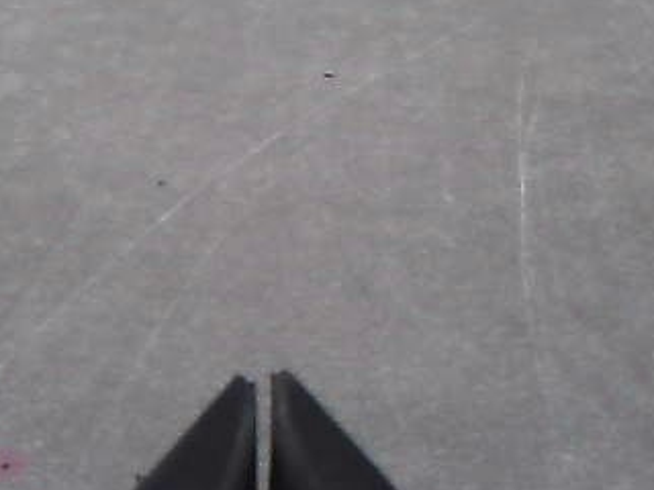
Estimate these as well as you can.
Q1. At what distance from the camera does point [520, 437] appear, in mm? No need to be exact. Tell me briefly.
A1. Looks like 276 millimetres.

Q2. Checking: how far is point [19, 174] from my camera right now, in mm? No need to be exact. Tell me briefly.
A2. It's roughly 357 millimetres from the lens.

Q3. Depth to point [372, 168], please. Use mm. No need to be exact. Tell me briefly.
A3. Roughly 385 millimetres.

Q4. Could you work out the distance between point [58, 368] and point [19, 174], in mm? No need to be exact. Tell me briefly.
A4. Just about 110 millimetres.

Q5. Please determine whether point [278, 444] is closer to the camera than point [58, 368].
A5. Yes.

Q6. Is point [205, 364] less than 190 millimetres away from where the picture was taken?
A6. No.

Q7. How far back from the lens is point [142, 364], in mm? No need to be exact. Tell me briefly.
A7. That's 283 millimetres.

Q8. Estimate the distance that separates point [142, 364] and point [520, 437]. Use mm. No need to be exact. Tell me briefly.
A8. Somewhere around 114 millimetres.

